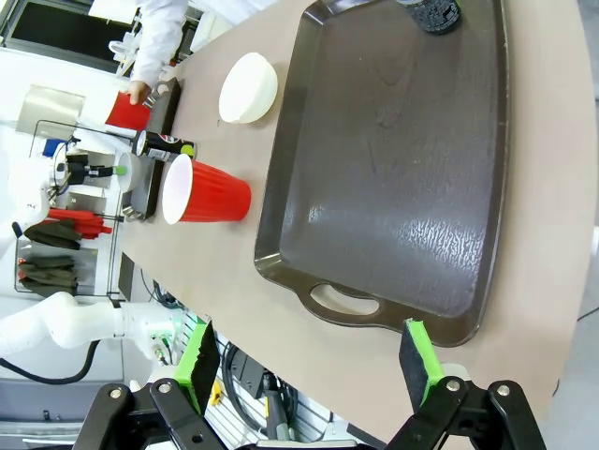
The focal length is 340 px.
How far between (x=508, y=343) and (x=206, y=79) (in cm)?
74.1

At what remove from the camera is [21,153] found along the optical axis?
323.2 cm

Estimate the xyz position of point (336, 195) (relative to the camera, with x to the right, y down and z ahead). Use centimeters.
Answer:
(3.6, -4.0, 37.2)

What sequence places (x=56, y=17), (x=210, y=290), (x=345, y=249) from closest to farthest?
(x=345, y=249)
(x=210, y=290)
(x=56, y=17)

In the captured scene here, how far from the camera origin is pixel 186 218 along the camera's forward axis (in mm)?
439

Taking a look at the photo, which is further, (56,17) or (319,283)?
(56,17)

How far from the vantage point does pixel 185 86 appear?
789 mm

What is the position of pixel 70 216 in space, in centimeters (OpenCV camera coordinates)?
(-287.8, -19.9, 350.9)

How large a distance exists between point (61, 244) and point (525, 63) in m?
4.543

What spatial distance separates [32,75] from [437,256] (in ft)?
16.537

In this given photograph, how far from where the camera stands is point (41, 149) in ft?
11.227

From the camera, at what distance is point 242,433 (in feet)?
2.306

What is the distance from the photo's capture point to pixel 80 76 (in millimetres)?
3519

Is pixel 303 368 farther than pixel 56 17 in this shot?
No

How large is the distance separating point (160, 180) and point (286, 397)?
0.596 m

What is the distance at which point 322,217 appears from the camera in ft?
1.259

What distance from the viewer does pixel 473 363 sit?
0.242 metres

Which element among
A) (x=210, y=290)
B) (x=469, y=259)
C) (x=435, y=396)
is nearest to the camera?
(x=435, y=396)

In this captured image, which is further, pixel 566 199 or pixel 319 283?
pixel 319 283

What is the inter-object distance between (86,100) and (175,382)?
4.927 meters

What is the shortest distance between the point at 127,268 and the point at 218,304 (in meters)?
4.041

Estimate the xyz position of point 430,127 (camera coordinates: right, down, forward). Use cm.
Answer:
(11.8, -9.7, 29.3)

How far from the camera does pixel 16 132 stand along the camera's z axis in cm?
311.7
